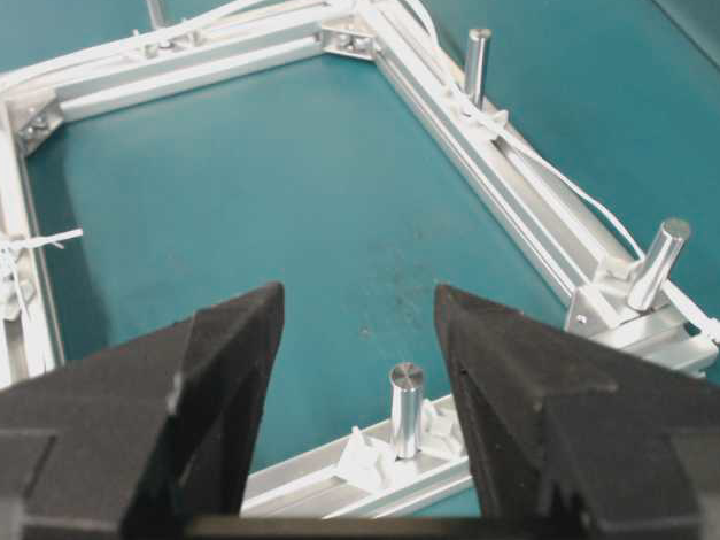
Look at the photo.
Query: So how far away from us is the point at x=376, y=79 in this picture, in cm? Format: JSON
Result: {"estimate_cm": 51.0}
Query: Depth reading at the point at x=649, y=95, in cm? Format: JSON
Result: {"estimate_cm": 49.0}
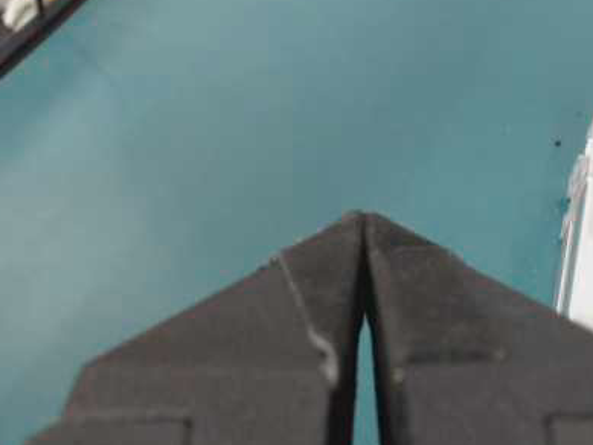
Query: So how far away from us is the point at x=19, y=236 in this picture, in cm? Format: JSON
Result: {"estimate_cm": 29.5}
Query: Depth reading at the point at x=589, y=35, in cm? Format: JSON
Result: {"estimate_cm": 38.1}
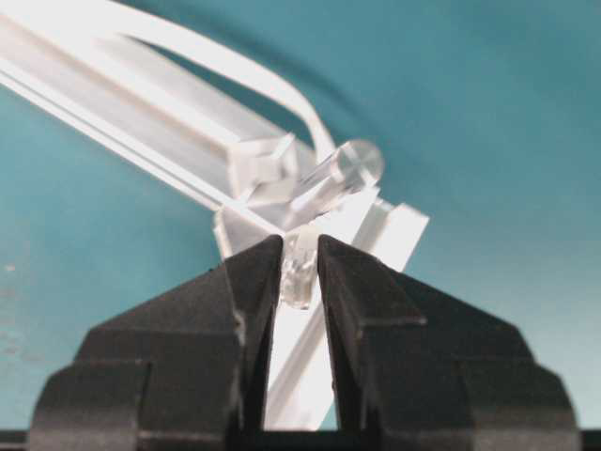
Query: So how far away from us is the point at x=316, y=390 in this picture, in cm? Format: JSON
Result: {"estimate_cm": 18.2}
Query: Depth reading at the point at x=431, y=256, in cm? Format: JSON
Result: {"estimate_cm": 22.2}
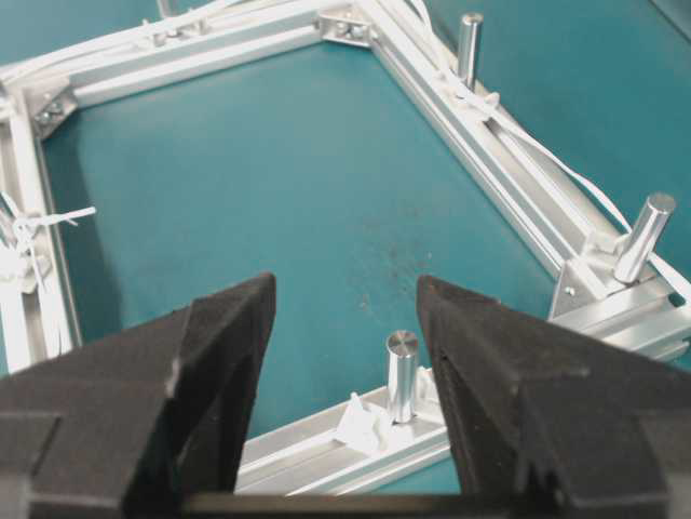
Query: So how far away from us is the point at x=624, y=500 in this picture, in cm? Format: JSON
Result: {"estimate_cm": 6.5}
Query: Depth reading at the point at x=458, y=152, in cm? Format: JSON
Result: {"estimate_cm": 42.8}
